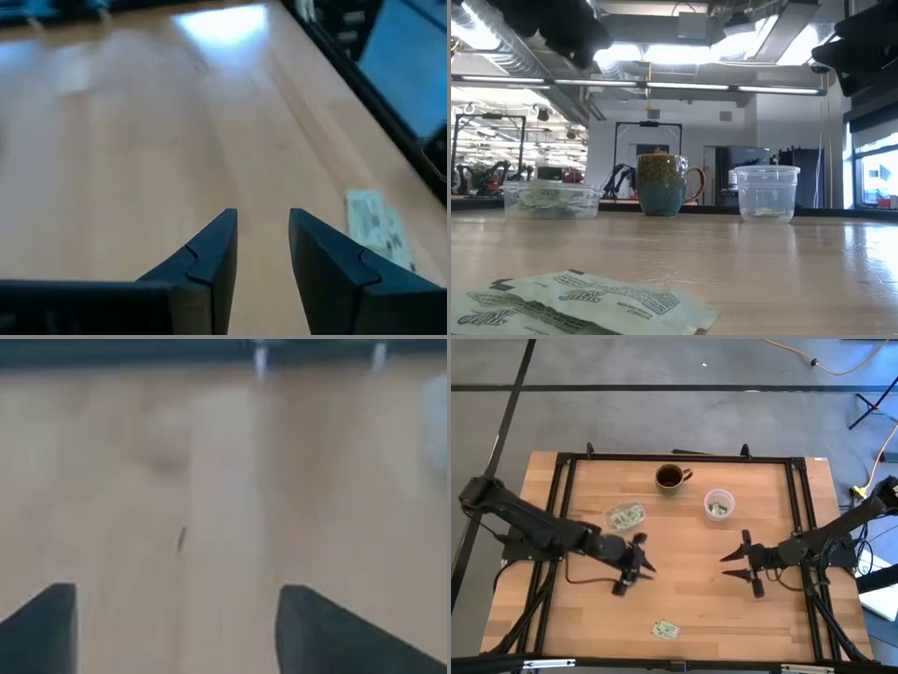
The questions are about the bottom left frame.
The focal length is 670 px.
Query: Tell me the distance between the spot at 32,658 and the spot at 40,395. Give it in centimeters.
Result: 56.7
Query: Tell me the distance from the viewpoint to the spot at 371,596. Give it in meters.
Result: 0.380
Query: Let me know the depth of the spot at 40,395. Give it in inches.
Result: 24.0
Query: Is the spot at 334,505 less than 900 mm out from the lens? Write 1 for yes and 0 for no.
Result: 1
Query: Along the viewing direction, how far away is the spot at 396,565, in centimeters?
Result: 40.2
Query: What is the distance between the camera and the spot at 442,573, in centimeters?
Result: 39.7
